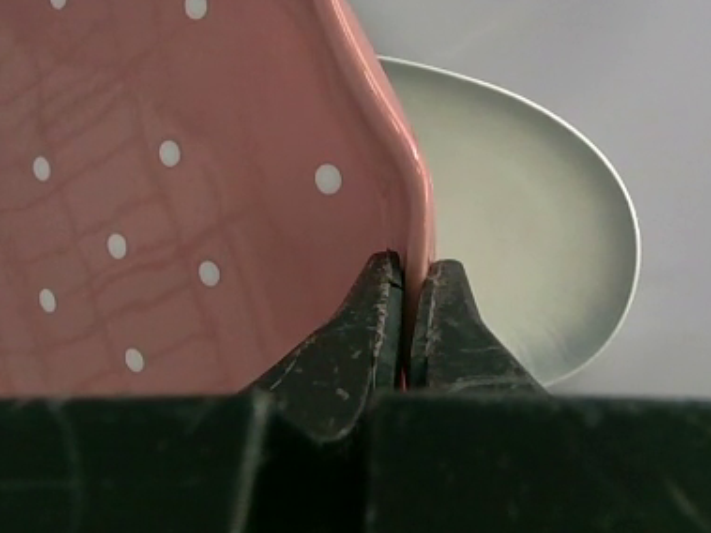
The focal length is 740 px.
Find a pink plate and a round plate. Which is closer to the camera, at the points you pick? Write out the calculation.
Pink plate: at (139, 154), depth ≈ 18.2 cm
Round plate: at (531, 207), depth ≈ 41.7 cm
Compare the depths: 18.2 < 41.7
Closer to the camera: pink plate
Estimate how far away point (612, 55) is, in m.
0.701
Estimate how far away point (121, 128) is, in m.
0.185
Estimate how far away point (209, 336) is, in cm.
17.5
